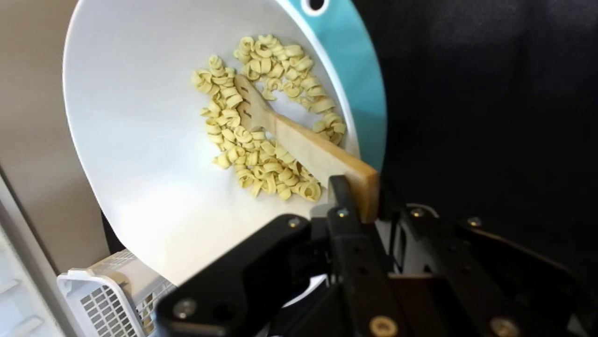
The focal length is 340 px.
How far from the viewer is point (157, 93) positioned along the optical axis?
369 mm

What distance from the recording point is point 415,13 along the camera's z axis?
0.297 meters

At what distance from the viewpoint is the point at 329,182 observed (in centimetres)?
16.3

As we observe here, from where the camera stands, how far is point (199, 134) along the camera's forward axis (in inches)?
16.22

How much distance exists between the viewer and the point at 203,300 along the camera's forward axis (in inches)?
3.36

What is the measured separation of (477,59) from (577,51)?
0.066 meters

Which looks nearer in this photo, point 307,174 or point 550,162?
point 550,162

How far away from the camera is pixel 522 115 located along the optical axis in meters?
0.283

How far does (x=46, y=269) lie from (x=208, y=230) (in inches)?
19.29

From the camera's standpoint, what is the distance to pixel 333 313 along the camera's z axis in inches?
3.29

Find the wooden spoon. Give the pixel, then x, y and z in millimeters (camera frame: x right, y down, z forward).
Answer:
(308,144), at (5, -16, 220)

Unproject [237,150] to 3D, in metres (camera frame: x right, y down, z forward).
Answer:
(-0.076, -0.022, 0.407)

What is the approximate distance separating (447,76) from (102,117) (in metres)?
0.330

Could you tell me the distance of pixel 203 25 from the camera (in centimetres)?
33.5

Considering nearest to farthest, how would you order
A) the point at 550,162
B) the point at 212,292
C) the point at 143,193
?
the point at 212,292 → the point at 550,162 → the point at 143,193

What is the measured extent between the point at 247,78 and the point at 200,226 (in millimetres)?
172

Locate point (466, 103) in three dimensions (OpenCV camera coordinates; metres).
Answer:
(0.144, -0.058, 0.300)

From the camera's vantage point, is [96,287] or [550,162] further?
[96,287]
